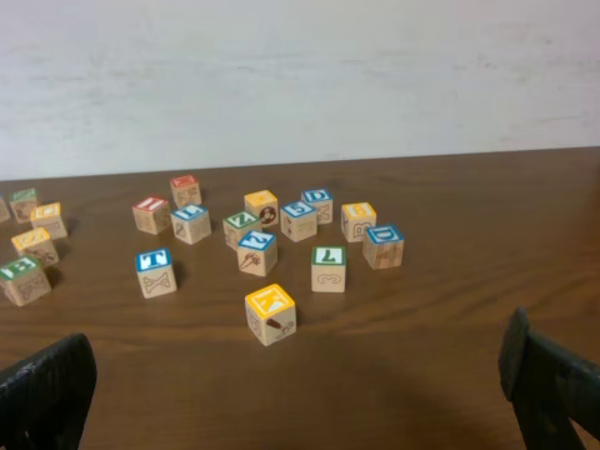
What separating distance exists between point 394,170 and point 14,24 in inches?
20.88

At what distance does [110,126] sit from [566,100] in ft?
2.234

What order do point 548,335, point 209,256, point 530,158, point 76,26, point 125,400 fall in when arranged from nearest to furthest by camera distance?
point 125,400, point 548,335, point 209,256, point 76,26, point 530,158

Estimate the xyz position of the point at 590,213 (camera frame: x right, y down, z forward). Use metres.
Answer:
(0.341, -0.014, 0.477)

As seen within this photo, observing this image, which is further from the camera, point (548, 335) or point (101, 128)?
point (101, 128)

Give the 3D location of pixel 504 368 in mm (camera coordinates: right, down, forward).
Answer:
(49, 34, 97)

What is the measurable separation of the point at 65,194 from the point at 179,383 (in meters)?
0.387

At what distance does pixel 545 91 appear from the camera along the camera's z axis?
61.0 cm

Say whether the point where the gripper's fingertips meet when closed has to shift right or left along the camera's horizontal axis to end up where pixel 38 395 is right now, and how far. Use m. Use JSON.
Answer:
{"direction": "left", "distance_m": 0.046}

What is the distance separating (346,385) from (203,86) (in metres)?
0.437

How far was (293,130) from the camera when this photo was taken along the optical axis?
1.963ft

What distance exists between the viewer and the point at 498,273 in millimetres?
386

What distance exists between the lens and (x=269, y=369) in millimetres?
297

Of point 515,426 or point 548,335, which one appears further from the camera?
point 548,335

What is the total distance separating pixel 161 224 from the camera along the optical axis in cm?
45.7

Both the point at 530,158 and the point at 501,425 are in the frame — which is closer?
the point at 501,425

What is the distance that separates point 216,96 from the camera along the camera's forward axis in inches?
22.12

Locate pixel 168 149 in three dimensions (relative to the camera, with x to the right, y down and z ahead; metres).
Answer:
(-0.194, -0.111, 0.592)

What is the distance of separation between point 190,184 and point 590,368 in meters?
0.472

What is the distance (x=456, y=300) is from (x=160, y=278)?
0.261m

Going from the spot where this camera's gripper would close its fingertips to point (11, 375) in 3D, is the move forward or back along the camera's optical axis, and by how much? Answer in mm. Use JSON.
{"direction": "back", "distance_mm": 23}

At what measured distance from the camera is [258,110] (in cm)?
57.8

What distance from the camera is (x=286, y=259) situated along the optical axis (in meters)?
0.412

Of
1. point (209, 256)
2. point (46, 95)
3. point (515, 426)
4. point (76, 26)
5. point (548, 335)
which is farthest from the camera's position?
point (46, 95)

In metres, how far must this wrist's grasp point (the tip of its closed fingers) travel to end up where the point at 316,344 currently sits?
0.229

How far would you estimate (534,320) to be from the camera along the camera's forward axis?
1.093 ft

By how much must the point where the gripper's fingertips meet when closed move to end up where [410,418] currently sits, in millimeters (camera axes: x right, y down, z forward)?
(73, 90, 167)
